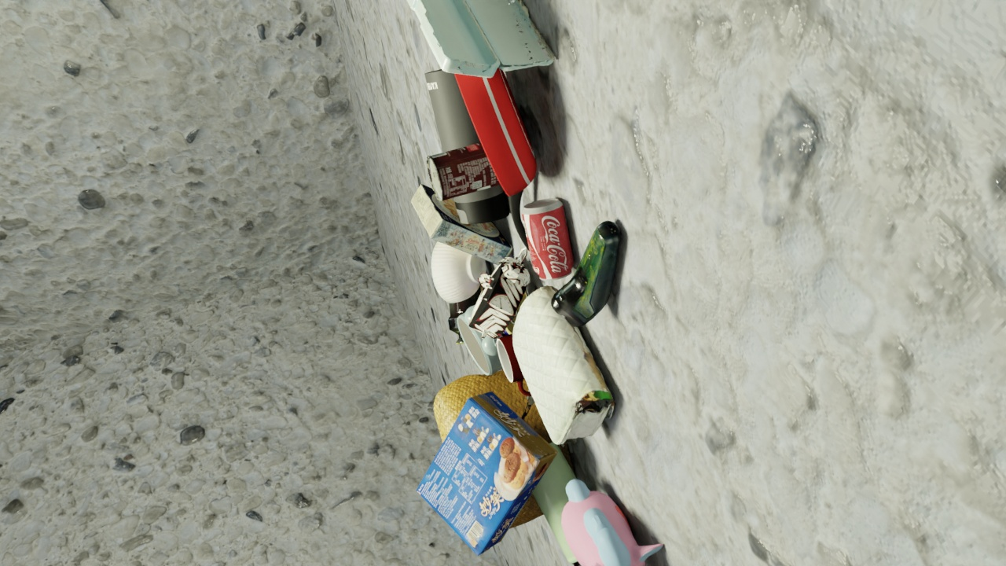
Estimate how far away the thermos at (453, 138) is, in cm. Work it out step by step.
Opposite edges: (434, 71), (488, 222)
Real span parallel to the image plane ≈ 25.1 cm
Span in the image = √((488 - 434)² + (222 - 71)²) = 160 px
Focal length ≈ 720 px
Depth = focal length · real span / span in the image = 720 · 25.1 / 160 = 113.0 cm
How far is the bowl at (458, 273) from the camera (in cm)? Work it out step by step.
Opposite edges: (449, 245), (449, 303)
Real span parallel to the image plane ≈ 10.1 cm
Span in the image = 303 - 245 = 58 px
Depth = focal length · real span / span in the image = 720 · 10.1 / 58 = 125.4 cm
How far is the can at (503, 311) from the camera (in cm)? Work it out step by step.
Opposite edges: (516, 280), (487, 335)
Real span parallel to the image plane ≈ 10.8 cm
Span in the image = √((516 - 487)² + (335 - 280)²) = 62 px
Depth = focal length · real span / span in the image = 720 · 10.8 / 62 = 125.4 cm
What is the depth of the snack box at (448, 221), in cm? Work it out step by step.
Opposite edges: (412, 198), (512, 256)
Real span parallel to the image plane ≈ 19.8 cm
Span in the image = √((512 - 412)² + (256 - 198)²) = 116 px
Depth = focal length · real span / span in the image = 720 · 19.8 / 116 = 122.9 cm
